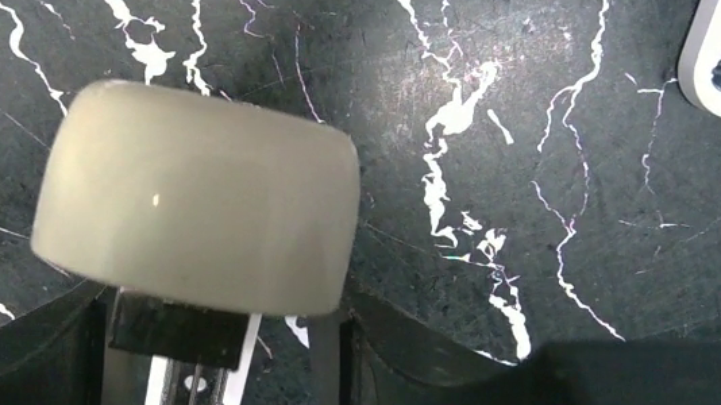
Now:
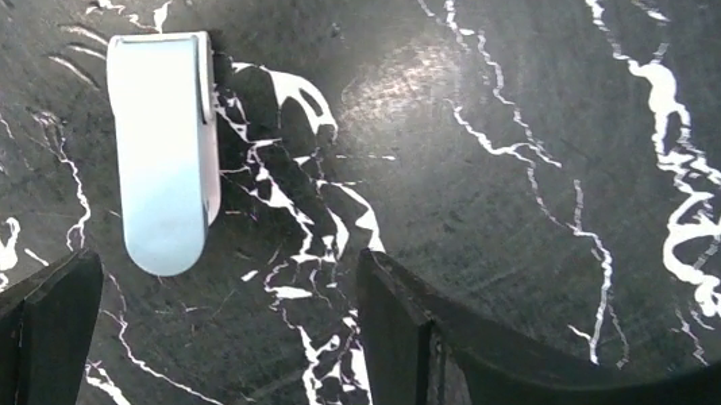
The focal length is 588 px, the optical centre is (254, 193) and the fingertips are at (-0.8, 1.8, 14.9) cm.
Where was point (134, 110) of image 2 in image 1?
out of view
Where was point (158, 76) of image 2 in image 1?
out of view
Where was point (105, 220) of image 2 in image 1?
[613, 87]
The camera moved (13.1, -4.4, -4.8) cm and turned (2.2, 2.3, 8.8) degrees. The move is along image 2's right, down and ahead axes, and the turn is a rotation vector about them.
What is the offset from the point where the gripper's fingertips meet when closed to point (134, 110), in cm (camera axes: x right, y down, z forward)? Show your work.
Match in image 1: out of view, so can't triangulate
Depth: about 15.2 cm
Right of the camera = (x - centre x) * depth / focal length = (134 - 254) * 15.2 / 588 = -3.1 cm
Down from the camera = (y - centre y) * depth / focal length = (110 - 193) * 15.2 / 588 = -2.1 cm
Offset = (right, down, depth) - fingertips = (-3.1, -2.1, 15.2) - (-0.8, 1.8, 14.9) = (-2.3, -3.9, 0.3) cm
Is that point where the fingertips would close? no
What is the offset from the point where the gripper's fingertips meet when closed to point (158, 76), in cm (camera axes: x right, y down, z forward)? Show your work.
Match in image 1: out of view, so can't triangulate
Depth: about 15.2 cm
Right of the camera = (x - centre x) * depth / focal length = (158 - 254) * 15.2 / 588 = -2.5 cm
Down from the camera = (y - centre y) * depth / focal length = (76 - 193) * 15.2 / 588 = -3.0 cm
Offset = (right, down, depth) - fingertips = (-2.5, -3.0, 15.2) - (-0.8, 1.8, 14.9) = (-1.7, -4.8, 0.3) cm
Is that point where the fingertips would close? no
